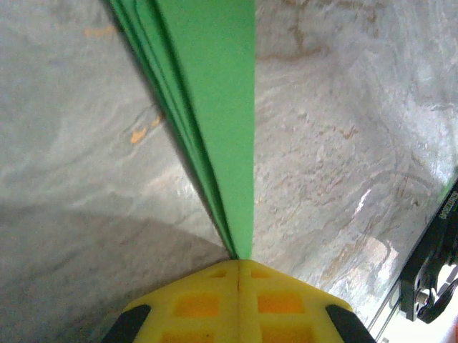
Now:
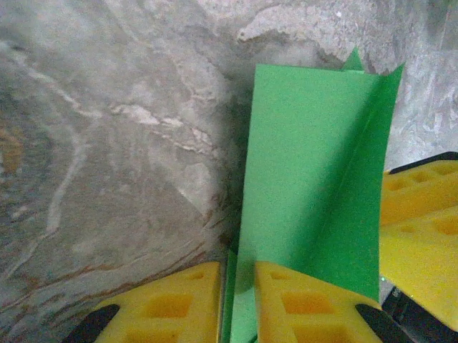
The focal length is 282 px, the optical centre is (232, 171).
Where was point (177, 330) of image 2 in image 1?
on the gripper
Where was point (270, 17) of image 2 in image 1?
out of view
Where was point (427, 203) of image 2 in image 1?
out of view
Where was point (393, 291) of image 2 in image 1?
[440, 214]
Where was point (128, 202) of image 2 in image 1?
out of view
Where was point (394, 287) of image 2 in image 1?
[441, 208]
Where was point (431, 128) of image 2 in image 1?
out of view
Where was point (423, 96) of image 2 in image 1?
out of view
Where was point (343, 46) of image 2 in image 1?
out of view
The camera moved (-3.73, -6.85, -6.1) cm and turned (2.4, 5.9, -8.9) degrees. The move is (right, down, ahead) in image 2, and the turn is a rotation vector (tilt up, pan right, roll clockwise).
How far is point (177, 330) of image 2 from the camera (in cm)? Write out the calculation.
In image 1: it moves with the camera, so can't triangulate
Depth by eye ≈ 5.7 cm
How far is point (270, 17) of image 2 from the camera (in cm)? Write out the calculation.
In image 1: out of view, so can't triangulate
Depth by eye ≈ 8.0 cm
